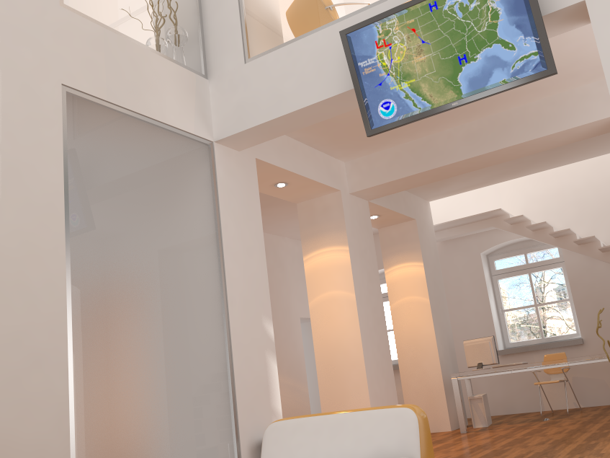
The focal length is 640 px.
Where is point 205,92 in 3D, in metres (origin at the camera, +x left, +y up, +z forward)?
(0.88, 1.21, 5.72)

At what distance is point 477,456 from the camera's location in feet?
19.2

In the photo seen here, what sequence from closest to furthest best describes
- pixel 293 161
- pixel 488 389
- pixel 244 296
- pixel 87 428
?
1. pixel 87 428
2. pixel 244 296
3. pixel 293 161
4. pixel 488 389

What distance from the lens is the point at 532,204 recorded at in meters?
10.3

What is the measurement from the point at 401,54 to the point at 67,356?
2.99 metres

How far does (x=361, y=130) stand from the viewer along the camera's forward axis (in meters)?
6.83

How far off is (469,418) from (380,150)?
17.1 feet

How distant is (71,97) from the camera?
4.44 m

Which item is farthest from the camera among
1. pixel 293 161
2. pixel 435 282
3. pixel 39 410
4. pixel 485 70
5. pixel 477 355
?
pixel 435 282

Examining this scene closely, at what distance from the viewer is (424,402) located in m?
8.90

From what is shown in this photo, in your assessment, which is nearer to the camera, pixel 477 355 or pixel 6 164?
pixel 6 164

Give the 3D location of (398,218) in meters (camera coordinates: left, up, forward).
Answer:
(-1.35, 0.16, 9.17)

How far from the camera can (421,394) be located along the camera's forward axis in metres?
8.94

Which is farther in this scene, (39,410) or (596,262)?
(596,262)

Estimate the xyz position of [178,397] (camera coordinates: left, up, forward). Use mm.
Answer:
(906, -1202, 4637)

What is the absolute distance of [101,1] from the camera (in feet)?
16.1

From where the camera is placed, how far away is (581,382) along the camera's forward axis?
9.58 meters

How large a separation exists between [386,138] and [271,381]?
3.08 meters

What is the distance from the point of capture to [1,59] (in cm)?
402

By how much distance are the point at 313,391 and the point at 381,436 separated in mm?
8718

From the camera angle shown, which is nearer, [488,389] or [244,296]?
[244,296]

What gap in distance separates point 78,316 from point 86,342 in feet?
0.58

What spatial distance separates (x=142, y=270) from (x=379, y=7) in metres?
2.67
